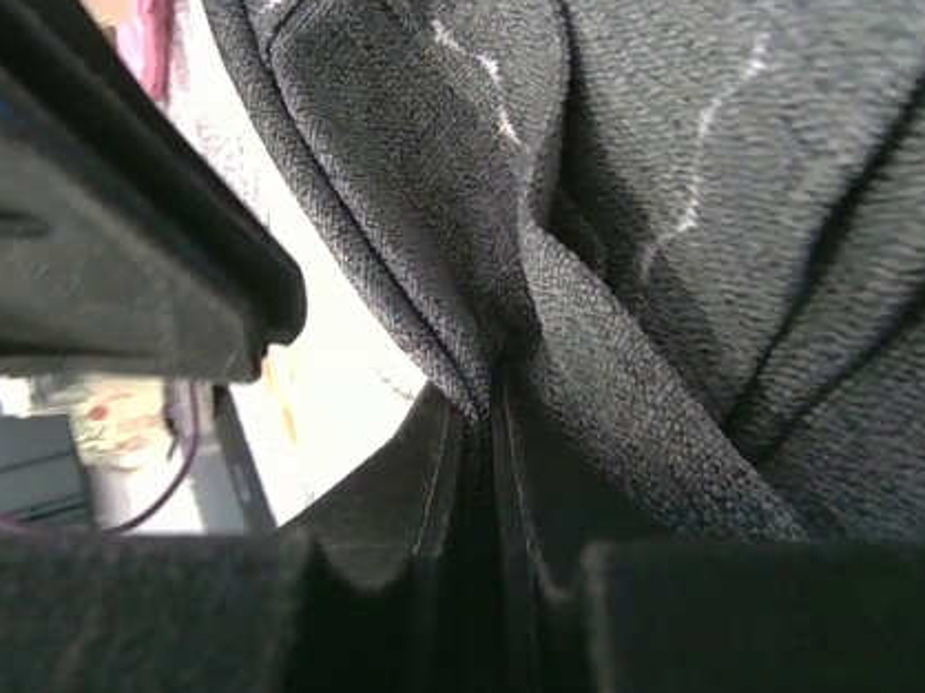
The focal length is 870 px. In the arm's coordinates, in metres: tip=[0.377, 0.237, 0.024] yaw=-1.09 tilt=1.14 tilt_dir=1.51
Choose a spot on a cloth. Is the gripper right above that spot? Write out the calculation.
Cloth: at (724, 85)
Where the gripper would land: (510, 375)
Error right in the image ≈ 0.045 m
Error up in the image ≈ 0.058 m
Image right, in the arm's axes = (cos(yaw), sin(yaw)) = (cos(-1.09), sin(-1.09)) = (0.462, -0.887)
Image up, in the arm's axes = (-sin(yaw), cos(yaw)) = (0.887, 0.462)
Move = error right · image right + error up · image up = 0.045 · (0.462, -0.887) + 0.058 · (0.887, 0.462) = (0.072, -0.013) m
Target = tip + move = (0.377, 0.237) + (0.072, -0.013) = (0.449, 0.224) m
Length of the move = √(0.072² + (-0.013)²) = 0.073 m
Lined up (within 0.02 m)? 0.073 ≥ 0.02, so no
